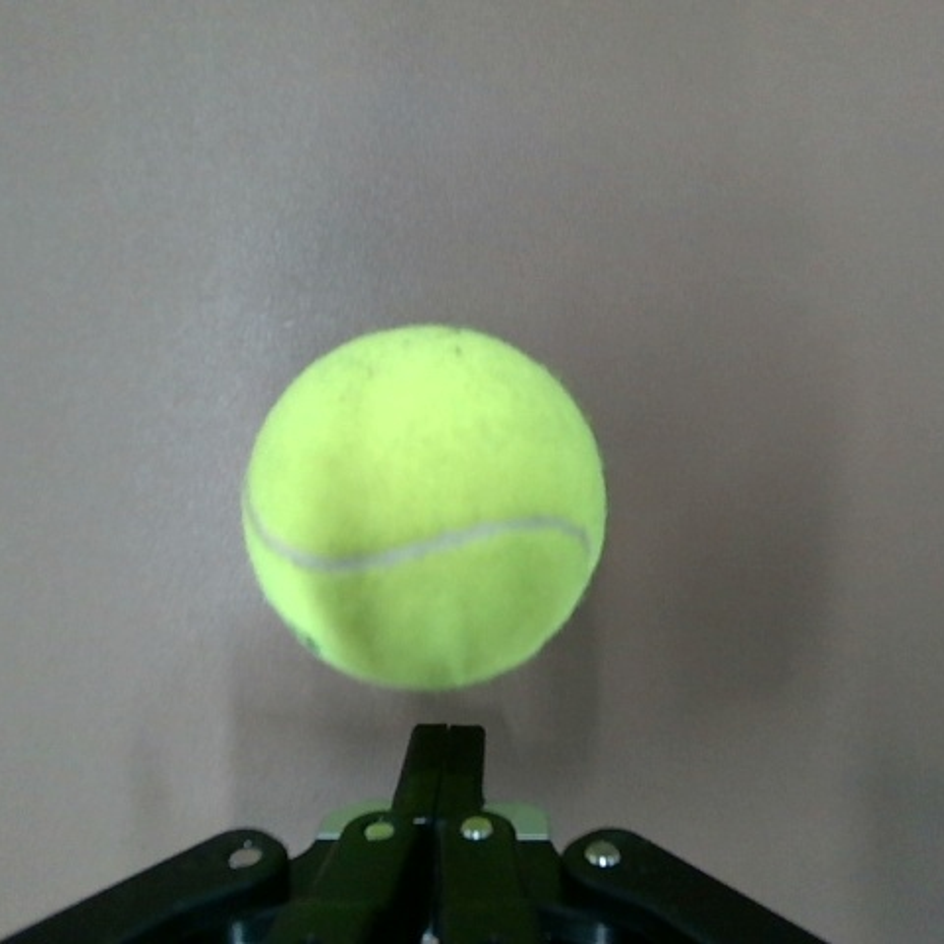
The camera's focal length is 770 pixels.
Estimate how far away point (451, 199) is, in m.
0.168
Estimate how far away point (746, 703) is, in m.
0.178
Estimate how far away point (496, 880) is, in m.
0.102
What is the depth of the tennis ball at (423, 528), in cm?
14.6
